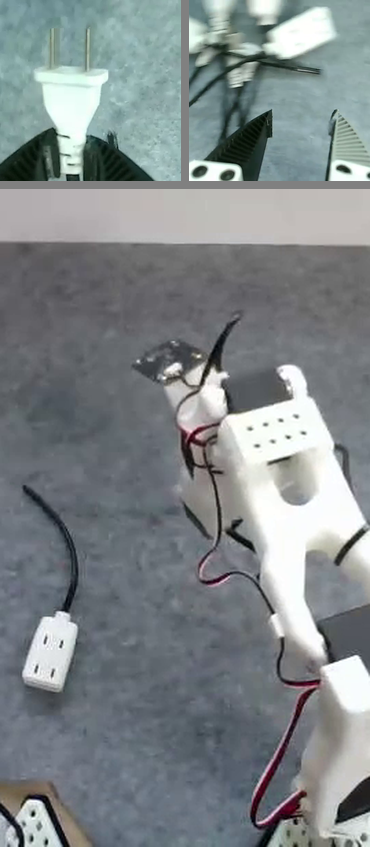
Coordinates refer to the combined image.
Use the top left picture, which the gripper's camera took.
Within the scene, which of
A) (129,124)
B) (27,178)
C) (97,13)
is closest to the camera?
(27,178)

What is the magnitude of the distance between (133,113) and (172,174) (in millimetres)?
51

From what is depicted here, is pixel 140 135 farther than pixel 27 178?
Yes

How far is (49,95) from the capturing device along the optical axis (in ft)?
0.36

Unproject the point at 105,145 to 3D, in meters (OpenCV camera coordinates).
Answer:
(0.005, 0.021, 0.117)

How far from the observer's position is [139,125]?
7.06 inches

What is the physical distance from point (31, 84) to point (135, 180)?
9.2cm

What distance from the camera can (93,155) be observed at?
0.11m

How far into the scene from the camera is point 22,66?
0.17 metres

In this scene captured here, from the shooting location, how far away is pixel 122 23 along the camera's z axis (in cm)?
15.4

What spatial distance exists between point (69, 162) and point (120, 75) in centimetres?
6.3

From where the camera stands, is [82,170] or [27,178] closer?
[27,178]

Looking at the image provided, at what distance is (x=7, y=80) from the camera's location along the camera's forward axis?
16.9 centimetres

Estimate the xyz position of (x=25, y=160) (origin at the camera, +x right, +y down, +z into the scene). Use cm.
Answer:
(-2.2, 2.4, 10.6)

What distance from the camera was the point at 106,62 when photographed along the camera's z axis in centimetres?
16.3

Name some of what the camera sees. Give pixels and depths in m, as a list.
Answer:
- white two-prong plug [71,93]: 0.108 m

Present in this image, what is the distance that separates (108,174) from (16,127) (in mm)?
95

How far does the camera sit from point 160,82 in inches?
6.60
